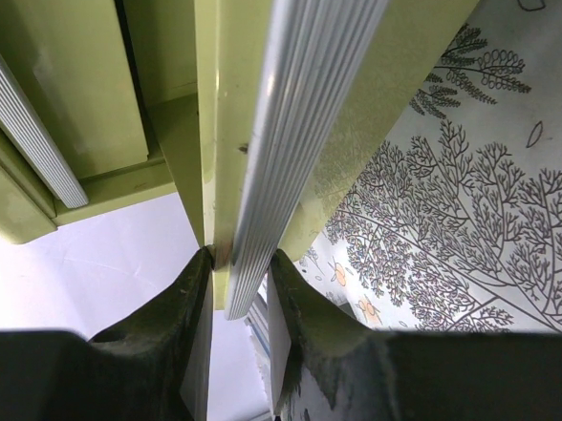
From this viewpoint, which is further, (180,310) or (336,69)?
(180,310)

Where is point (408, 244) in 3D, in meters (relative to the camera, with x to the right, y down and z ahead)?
(0.051, 0.014, 0.171)

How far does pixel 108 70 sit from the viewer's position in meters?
0.168

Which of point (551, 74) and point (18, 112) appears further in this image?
point (18, 112)

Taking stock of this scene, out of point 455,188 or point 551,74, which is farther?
point 455,188

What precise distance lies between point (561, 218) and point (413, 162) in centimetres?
5.4

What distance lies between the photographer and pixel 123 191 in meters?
0.241

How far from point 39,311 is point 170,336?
0.519 metres

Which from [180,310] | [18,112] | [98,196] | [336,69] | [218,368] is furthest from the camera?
[218,368]

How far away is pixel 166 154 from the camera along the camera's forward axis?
0.788 ft

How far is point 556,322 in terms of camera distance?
0.117 meters

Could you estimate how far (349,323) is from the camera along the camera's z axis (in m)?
0.083

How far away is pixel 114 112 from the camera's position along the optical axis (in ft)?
0.631

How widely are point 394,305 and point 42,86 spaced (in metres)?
0.180

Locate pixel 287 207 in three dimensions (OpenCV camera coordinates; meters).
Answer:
(0.001, -0.001, 0.090)

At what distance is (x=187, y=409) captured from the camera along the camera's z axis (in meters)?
0.082

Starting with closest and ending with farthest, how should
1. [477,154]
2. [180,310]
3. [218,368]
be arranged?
[180,310], [477,154], [218,368]

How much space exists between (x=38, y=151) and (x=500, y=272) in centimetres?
18.4

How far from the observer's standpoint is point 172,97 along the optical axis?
0.802 ft

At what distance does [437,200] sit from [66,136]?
164mm

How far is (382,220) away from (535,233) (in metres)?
0.072

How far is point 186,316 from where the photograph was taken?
0.279 ft

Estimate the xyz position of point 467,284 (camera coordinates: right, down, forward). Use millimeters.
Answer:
(63, 25, 146)
